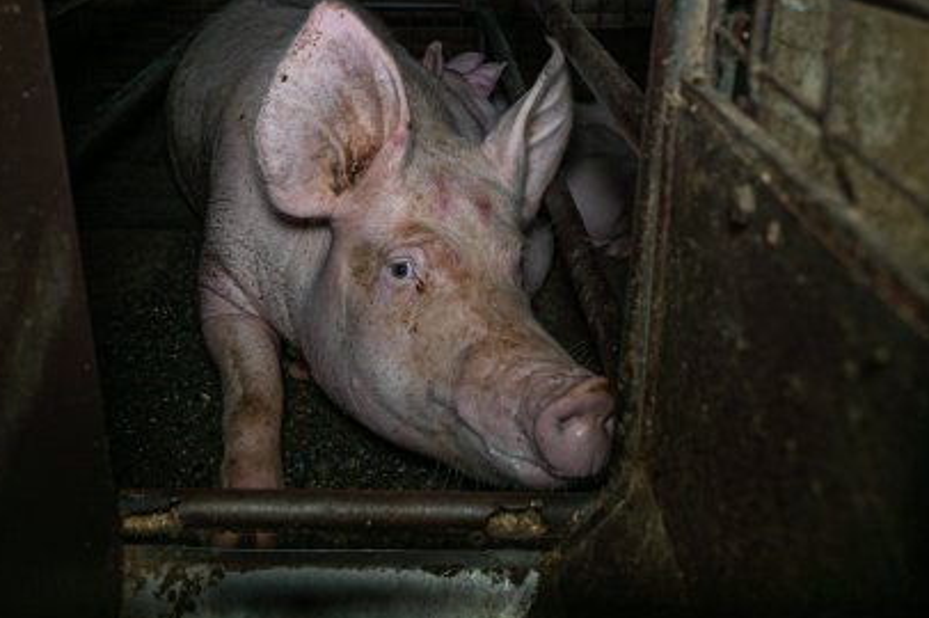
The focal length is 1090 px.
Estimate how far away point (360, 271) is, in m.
1.32
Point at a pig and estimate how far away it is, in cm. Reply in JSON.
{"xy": [376, 243], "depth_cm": 132.7}
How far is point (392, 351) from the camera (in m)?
1.25
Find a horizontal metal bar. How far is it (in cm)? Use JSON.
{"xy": [346, 513], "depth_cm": 100.9}
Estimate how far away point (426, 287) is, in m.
1.26
